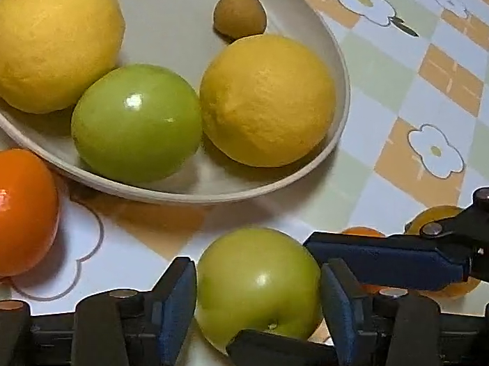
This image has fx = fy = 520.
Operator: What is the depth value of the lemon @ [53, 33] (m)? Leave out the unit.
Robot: 0.176
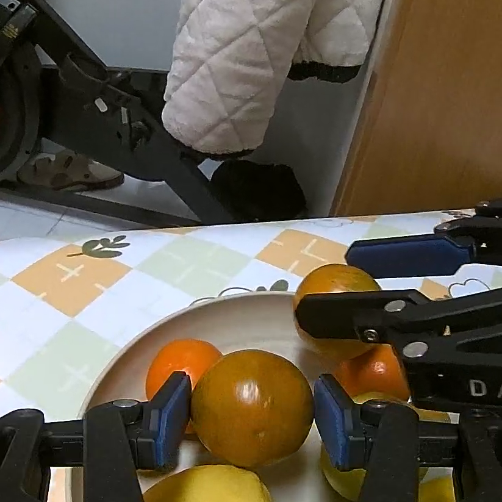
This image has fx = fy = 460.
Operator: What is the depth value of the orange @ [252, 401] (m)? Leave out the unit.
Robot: 0.136
